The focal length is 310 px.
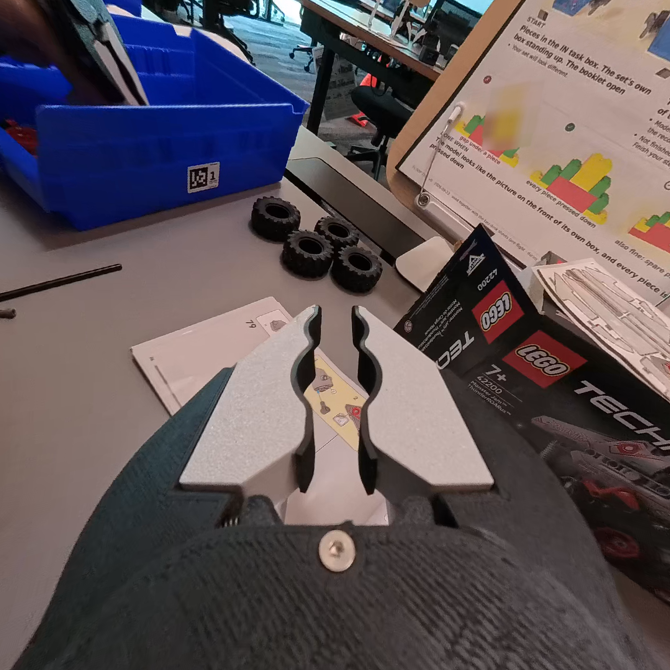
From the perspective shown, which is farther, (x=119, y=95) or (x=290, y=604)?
(x=119, y=95)

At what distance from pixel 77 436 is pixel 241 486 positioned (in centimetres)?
18.4

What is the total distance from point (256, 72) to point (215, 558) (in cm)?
51.7

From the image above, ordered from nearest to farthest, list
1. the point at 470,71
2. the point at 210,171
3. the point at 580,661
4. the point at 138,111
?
the point at 580,661
the point at 138,111
the point at 470,71
the point at 210,171

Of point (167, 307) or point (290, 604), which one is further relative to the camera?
point (167, 307)

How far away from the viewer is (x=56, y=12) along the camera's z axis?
9.44 inches

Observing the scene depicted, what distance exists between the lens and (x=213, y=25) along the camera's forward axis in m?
2.673

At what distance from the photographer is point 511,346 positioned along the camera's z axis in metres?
0.184

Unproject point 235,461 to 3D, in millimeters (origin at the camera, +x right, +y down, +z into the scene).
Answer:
(-22, 28, 67)

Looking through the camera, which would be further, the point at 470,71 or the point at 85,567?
the point at 470,71

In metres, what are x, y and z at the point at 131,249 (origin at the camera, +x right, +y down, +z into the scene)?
(-0.186, -0.078, 0.285)

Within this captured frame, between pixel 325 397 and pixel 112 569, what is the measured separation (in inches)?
7.80

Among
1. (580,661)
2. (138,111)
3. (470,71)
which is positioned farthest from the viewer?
(470,71)

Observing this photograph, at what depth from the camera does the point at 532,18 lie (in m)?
0.263

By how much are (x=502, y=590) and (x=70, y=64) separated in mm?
434

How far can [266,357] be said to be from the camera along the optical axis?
98 mm

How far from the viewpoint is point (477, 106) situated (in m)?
0.287

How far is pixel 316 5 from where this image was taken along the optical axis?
4.974 ft

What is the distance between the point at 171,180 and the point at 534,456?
0.364 m

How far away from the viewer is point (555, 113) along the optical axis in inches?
10.26

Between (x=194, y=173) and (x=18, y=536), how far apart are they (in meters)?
0.317

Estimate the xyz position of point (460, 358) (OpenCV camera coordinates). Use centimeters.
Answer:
(9.0, 1.7, 21.9)

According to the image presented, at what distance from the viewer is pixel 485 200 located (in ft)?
0.939
